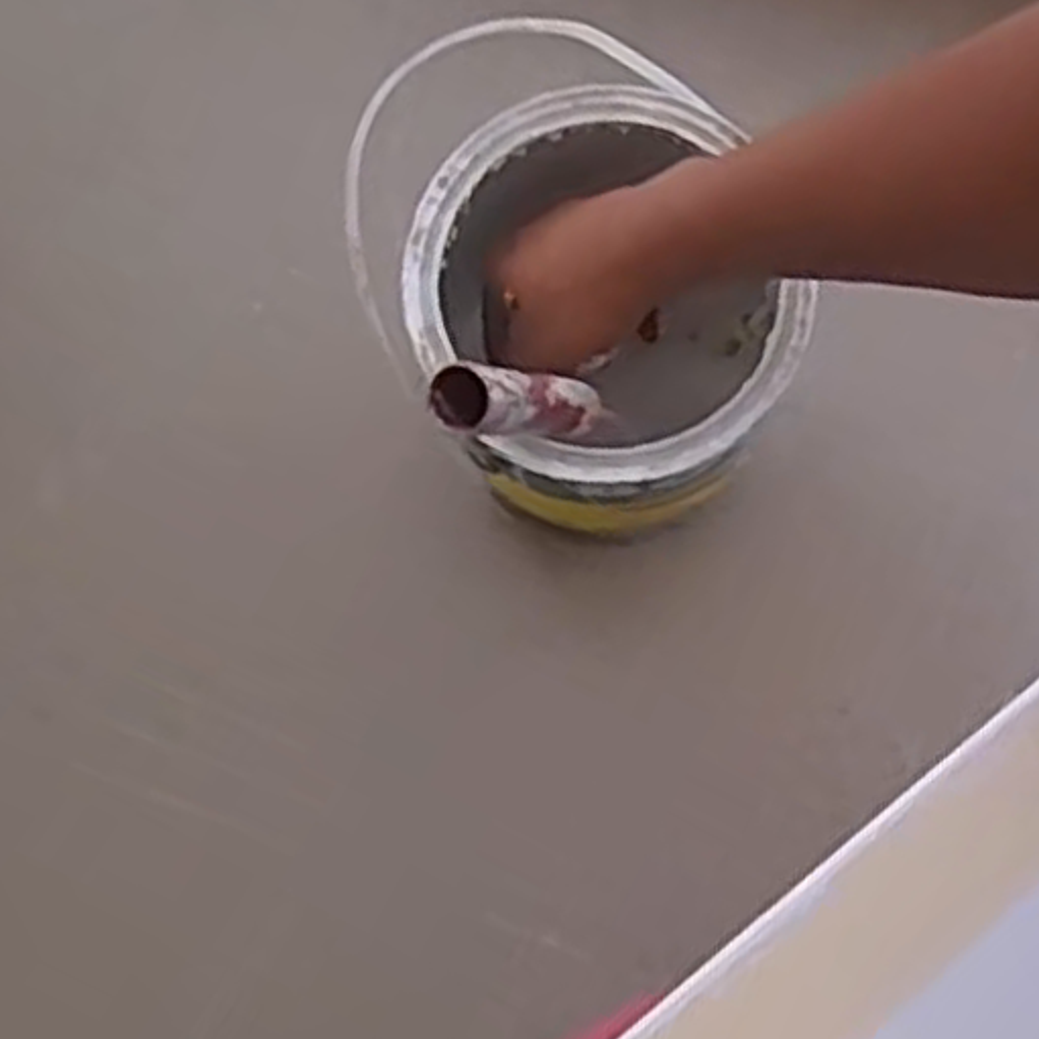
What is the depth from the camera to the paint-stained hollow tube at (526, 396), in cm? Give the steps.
Edges: (427, 390), (602, 418)
Actual size parallel to the image plane ≈ 6.7 cm
Apparent size = √((602 - 427)² + (418 - 390)²) = 177 px
Focal length ≈ 1420 px
Depth = focal length · actual size / apparent size = 1420 · 6.7 / 177 = 53.8 cm
